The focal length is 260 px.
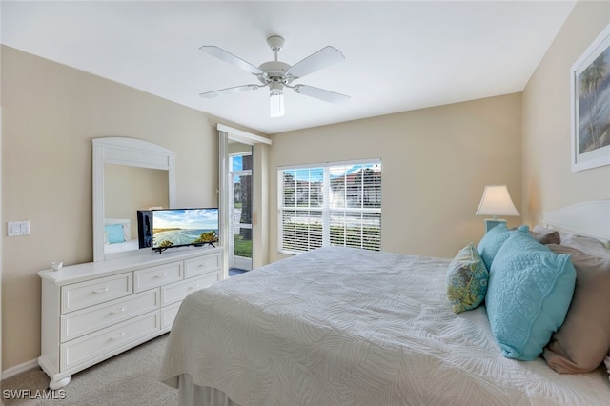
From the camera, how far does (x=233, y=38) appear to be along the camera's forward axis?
1.94 m

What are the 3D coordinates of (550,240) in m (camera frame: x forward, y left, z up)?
(1.41, -1.33, -0.20)

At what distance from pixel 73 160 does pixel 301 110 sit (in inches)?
97.4

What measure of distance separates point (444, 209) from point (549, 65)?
1.71m

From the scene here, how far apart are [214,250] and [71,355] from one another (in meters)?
1.47

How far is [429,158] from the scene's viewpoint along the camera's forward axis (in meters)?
3.39

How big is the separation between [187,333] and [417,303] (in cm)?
130

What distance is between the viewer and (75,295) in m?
2.01

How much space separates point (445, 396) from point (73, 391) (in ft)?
8.09

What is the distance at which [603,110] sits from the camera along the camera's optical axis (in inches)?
51.6

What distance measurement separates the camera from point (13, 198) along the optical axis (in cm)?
203

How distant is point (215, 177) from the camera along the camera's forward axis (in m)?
3.73

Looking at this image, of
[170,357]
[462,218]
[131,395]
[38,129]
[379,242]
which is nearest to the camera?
[170,357]

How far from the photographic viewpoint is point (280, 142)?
4.64m

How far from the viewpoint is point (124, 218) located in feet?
8.84

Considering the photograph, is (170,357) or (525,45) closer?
(170,357)

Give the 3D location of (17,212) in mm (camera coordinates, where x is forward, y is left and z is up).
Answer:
(2053, 2263, -71)

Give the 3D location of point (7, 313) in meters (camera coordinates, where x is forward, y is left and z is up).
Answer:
(2.01, 2.29, -0.85)

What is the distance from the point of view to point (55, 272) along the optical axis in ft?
6.95

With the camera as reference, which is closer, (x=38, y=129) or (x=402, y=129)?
(x=38, y=129)

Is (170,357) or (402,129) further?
(402,129)

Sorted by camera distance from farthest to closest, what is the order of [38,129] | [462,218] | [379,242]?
[379,242], [462,218], [38,129]

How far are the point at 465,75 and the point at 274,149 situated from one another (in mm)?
3031
